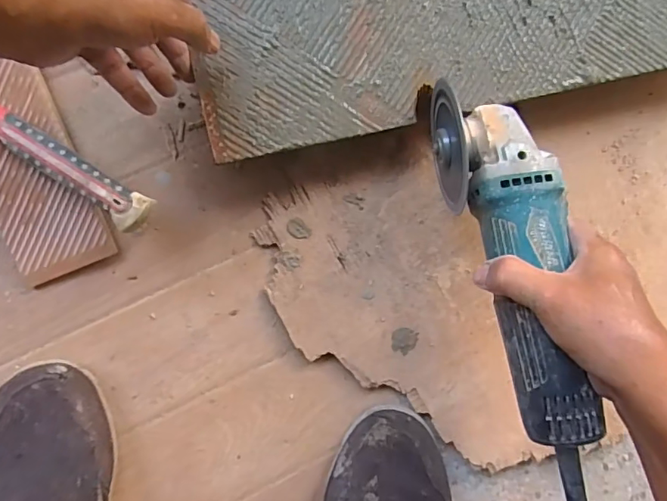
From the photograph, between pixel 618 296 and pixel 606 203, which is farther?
pixel 606 203

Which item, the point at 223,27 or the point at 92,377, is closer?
the point at 223,27

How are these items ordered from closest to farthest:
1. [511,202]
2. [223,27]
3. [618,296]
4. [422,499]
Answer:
[618,296]
[511,202]
[223,27]
[422,499]

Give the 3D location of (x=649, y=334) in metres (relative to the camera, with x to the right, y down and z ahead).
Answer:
(0.187, 0.049, 0.290)

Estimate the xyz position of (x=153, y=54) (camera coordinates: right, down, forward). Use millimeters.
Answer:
(-135, -149, 376)

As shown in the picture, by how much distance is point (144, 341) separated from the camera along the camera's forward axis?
17.98 inches

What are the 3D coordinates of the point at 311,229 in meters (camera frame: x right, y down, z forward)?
(-0.018, -0.020, 0.453)

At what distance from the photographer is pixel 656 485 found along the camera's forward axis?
30.7cm

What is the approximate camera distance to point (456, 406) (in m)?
0.47

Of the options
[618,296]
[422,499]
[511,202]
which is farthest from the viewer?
[422,499]

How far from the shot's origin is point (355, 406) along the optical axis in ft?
1.57

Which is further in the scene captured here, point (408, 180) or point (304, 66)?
point (408, 180)

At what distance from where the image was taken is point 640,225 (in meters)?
0.47

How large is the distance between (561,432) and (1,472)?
16.15 inches

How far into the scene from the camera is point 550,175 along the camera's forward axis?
1.139 ft

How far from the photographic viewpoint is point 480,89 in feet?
1.32

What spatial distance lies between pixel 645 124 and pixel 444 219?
0.743ft

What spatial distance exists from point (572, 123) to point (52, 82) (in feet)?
1.54

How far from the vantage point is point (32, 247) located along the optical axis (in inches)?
17.01

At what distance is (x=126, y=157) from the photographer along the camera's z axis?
441 mm

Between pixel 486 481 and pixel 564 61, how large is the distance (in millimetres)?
394

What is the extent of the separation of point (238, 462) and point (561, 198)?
0.35 m

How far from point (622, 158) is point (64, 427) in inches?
21.28
